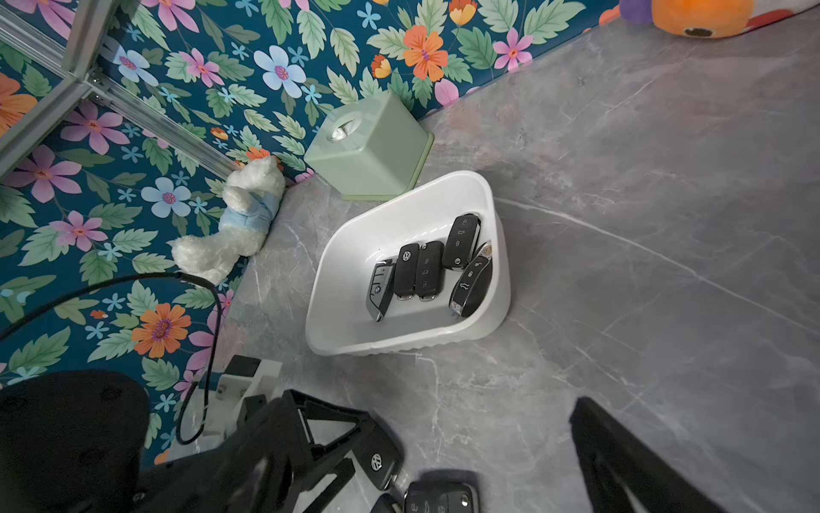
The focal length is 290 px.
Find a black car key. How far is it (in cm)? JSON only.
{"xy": [462, 237], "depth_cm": 32.1}
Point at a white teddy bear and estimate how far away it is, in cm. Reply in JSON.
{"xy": [206, 257], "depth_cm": 56.3}
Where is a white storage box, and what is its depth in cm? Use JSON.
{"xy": [414, 218], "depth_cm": 36.2}
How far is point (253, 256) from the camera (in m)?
0.690
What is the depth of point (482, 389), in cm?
26.1
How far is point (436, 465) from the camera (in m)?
0.255
